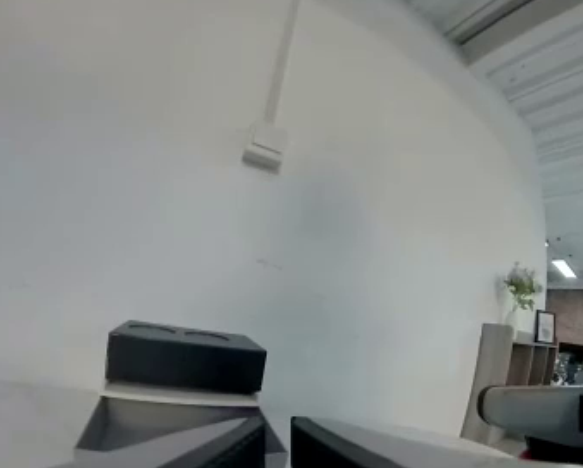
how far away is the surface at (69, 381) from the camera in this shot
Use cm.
34.7 cm
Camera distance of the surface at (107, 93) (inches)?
19.3 in
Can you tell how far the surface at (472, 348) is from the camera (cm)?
84.1 cm
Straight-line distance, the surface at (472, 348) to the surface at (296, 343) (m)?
0.787 m
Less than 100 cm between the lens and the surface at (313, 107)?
yes
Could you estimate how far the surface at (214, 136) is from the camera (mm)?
571 mm
